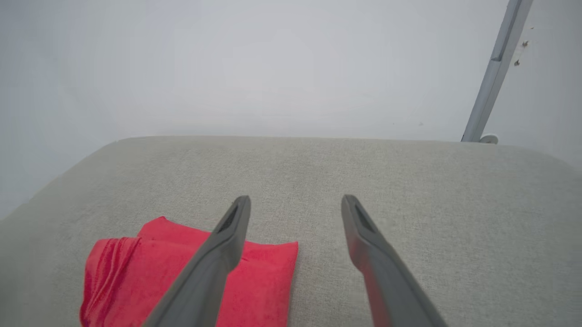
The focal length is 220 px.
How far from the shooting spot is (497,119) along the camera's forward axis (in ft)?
1.766

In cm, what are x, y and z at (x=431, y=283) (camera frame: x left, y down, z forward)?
(-14.2, 12.1, 22.1)

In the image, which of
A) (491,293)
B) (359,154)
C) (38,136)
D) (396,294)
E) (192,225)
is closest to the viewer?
(396,294)

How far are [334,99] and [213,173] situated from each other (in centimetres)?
36.1

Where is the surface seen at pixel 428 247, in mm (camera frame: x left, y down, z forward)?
(-156, 96, 249)

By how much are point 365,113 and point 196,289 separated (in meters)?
0.593

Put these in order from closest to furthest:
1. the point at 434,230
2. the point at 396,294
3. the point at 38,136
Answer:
1. the point at 396,294
2. the point at 434,230
3. the point at 38,136

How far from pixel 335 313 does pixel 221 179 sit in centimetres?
27.0

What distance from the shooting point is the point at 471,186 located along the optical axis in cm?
31.6

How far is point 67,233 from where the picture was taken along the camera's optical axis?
36.0 centimetres

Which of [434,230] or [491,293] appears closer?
[491,293]

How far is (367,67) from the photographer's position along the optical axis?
518mm

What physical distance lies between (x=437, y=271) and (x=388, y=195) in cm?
11.1

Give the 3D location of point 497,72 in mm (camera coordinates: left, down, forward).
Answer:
(-451, -196, 467)

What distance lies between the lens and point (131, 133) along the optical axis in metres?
0.860

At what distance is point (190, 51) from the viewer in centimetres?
59.6

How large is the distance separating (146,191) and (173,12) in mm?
444

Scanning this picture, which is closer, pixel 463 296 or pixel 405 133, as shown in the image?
pixel 463 296

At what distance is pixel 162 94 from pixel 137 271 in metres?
0.643

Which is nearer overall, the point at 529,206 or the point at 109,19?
the point at 529,206

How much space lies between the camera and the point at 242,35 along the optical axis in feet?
1.765

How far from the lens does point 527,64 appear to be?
0.454 meters

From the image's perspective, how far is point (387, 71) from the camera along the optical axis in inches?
20.11
